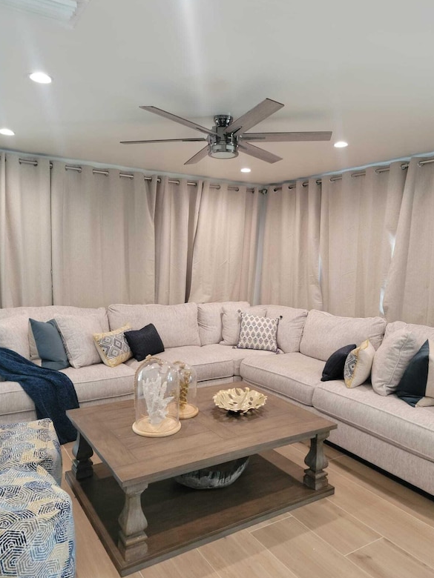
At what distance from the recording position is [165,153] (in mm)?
3993

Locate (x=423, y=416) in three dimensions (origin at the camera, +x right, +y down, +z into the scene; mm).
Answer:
(1274, 786, 2563)

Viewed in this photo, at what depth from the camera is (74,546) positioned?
1789 millimetres

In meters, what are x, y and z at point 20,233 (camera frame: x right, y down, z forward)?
(-1.93, -0.54, 4.14)

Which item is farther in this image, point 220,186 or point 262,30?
point 220,186

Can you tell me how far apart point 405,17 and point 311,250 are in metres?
3.25

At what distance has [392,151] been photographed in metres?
3.73

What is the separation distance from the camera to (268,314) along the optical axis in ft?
15.3

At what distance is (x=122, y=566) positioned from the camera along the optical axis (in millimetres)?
1883

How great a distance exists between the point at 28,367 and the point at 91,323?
2.33ft

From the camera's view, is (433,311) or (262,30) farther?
(433,311)

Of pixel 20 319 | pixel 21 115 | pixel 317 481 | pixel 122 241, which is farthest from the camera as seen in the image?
pixel 122 241

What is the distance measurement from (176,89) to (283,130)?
1.02 m

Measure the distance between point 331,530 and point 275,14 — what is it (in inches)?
98.2

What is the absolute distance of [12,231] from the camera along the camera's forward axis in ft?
13.6

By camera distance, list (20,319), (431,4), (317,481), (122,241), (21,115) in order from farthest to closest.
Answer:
(122,241) > (20,319) > (21,115) > (317,481) > (431,4)

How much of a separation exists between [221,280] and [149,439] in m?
3.26

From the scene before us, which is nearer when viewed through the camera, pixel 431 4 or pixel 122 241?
pixel 431 4

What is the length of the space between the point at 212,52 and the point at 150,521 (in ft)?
7.89

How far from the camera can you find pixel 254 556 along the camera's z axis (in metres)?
2.01

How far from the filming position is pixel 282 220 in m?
5.31

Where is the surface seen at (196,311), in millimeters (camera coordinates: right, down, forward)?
(-229, 251, 4641)

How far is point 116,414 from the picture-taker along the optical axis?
2563mm
